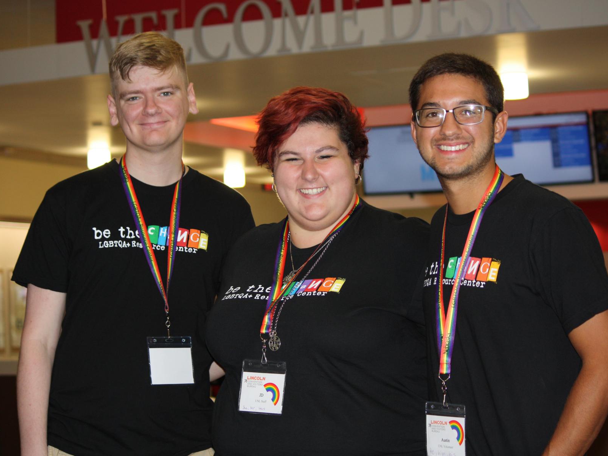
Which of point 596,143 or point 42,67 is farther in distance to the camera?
point 596,143

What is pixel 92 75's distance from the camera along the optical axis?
16.6 ft

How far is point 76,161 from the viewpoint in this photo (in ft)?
30.7

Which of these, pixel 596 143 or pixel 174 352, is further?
pixel 596 143

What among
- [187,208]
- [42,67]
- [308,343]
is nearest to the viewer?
[308,343]

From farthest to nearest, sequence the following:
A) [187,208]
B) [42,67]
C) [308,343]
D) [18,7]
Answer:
[18,7]
[42,67]
[187,208]
[308,343]

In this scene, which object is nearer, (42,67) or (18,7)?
(42,67)

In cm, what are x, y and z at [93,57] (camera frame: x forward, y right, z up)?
(506, -148, 120)

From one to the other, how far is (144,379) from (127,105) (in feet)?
2.59

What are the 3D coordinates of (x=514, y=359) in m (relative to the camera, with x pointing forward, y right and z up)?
(1.66, 0.49, -0.31)

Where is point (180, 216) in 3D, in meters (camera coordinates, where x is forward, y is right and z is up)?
(2.17, -0.37, 0.04)

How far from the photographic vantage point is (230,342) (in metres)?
1.96

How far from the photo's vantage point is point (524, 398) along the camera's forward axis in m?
1.65

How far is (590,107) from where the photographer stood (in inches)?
285

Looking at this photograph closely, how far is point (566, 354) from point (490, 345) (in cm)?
17

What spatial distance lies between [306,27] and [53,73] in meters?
1.90

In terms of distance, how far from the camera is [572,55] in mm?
4929

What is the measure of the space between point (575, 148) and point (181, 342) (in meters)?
5.44

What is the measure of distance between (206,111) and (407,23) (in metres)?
2.39

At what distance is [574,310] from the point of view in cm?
158

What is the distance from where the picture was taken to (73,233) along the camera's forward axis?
2.05 m

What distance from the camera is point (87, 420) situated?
1.98 m

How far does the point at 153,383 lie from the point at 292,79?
12.0 ft
